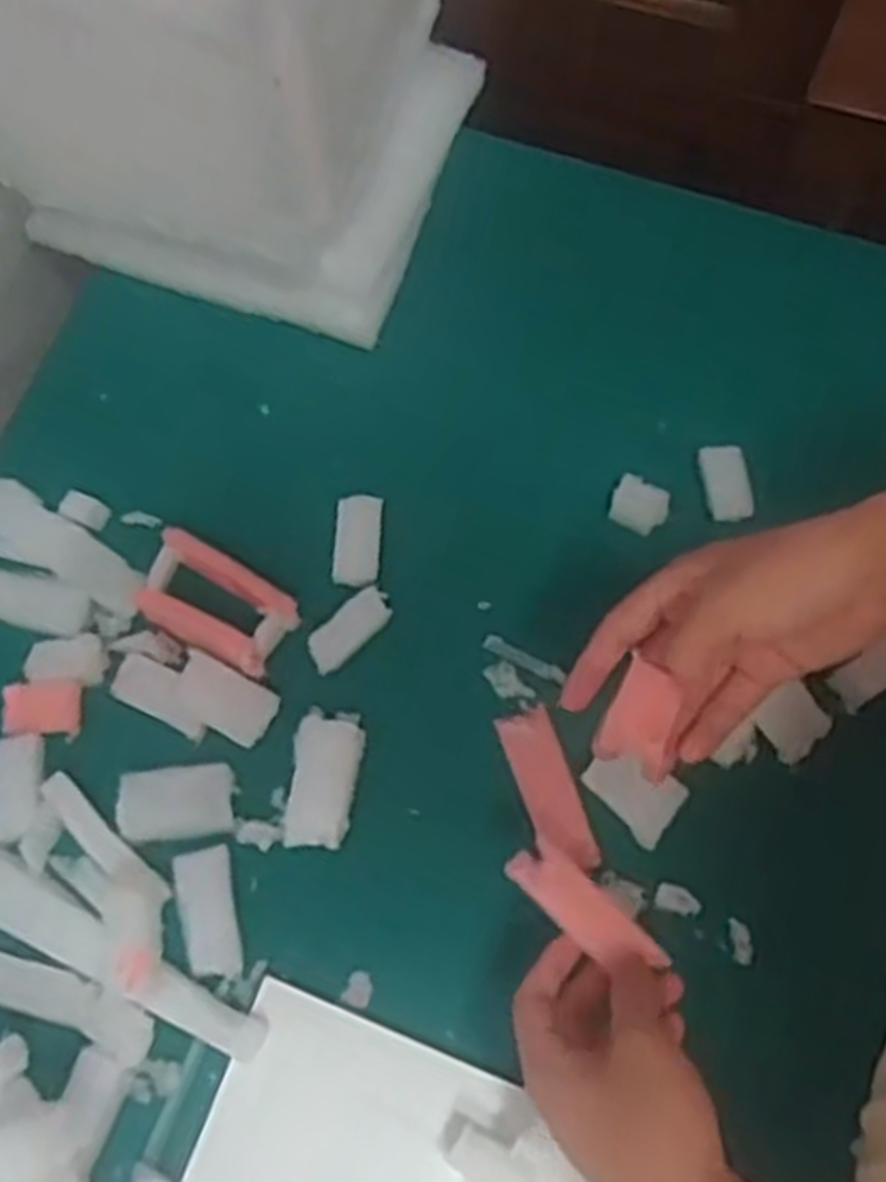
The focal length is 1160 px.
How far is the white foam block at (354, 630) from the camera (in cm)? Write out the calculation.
Edge pixels: (313, 664), (385, 595)
True span: about 5.5 cm
Span in the image = sqrt((385 - 313)^2 + (664 - 595)^2) = 100 px
Distance from the camera = focal length * true span / span in the image = 1160 * 5.5 / 100 = 63.8 cm
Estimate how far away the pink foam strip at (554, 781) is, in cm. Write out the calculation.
Edge pixels: (529, 709), (590, 875)
True span: about 9.3 cm
Span in the image = sqrt((590 - 529)^2 + (875 - 709)^2) = 177 px
Distance from the camera = focal length * true span / span in the image = 1160 * 9.3 / 177 = 60.9 cm
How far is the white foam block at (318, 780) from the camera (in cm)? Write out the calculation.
Edge pixels: (334, 716), (314, 849)
True span: about 7.2 cm
Span in the image = sqrt((334 - 314)^2 + (849 - 716)^2) = 134 px
Distance from the camera = focal length * true span / span in the image = 1160 * 7.2 / 134 = 62.3 cm
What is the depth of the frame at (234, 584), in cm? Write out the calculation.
Edge pixels: (159, 550), (296, 627)
True span: about 8.8 cm
Span in the image = sqrt((296 - 159)^2 + (627 - 550)^2) = 157 px
Distance from the camera = focal length * true span / span in the image = 1160 * 8.8 / 157 = 65.0 cm
